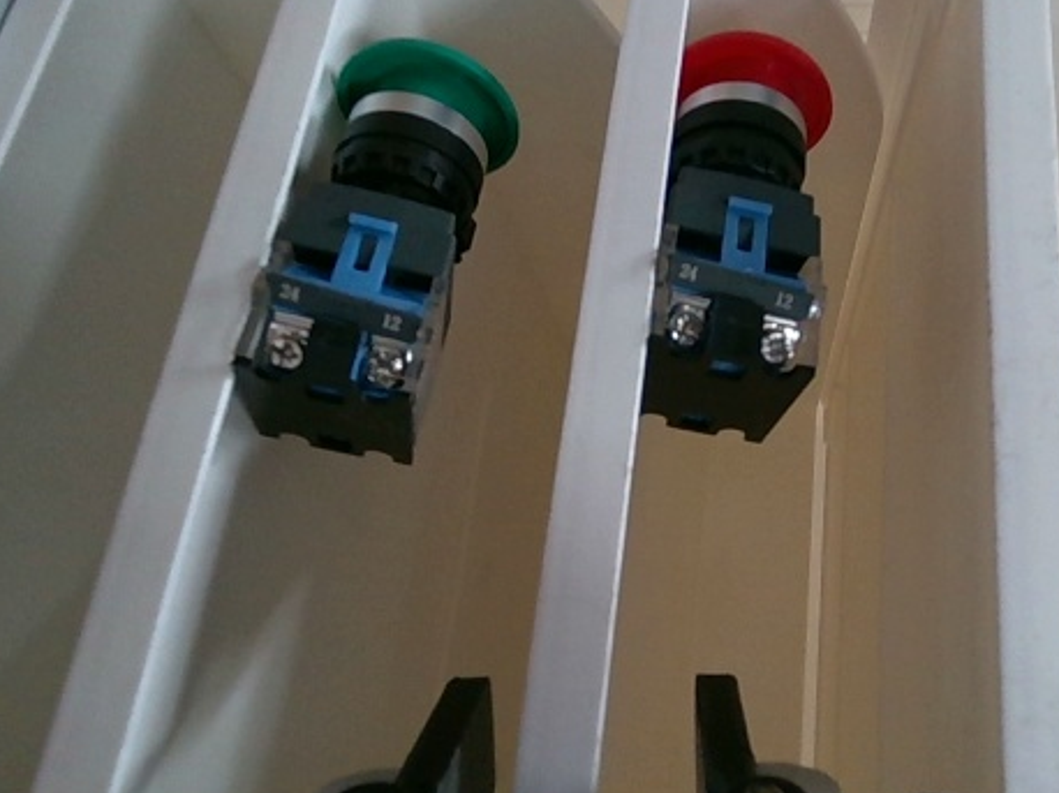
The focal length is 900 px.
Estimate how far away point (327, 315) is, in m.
0.15
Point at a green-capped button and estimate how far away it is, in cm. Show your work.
Pixel: (410, 65)
Edges: (347, 61), (520, 127)
Span in pixels = sqrt((520 - 347)^2 + (127 - 61)^2) = 185 px
Physical span ≈ 3.5 cm
Distance = focal length * physical span / span in pixels = 900 * 3.5 / 185 = 17.0 cm
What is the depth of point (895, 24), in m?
0.22
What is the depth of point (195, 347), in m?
0.14
